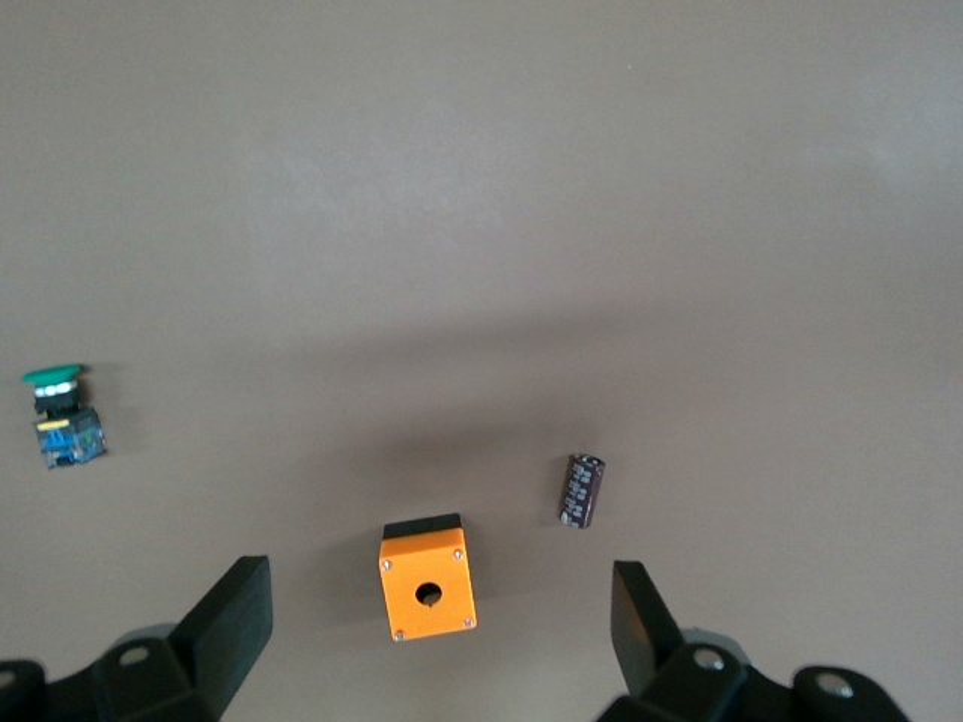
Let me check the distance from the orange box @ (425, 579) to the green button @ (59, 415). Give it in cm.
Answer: The orange box @ (425, 579) and the green button @ (59, 415) sit about 31.9 centimetres from each other.
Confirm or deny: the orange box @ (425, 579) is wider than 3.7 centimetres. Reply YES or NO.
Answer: YES.
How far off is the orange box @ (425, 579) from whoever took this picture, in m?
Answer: The orange box @ (425, 579) appears at a camera distance of 0.483 metres.
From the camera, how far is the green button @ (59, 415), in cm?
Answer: From where the picture was taken, the green button @ (59, 415) is about 45.4 centimetres away.
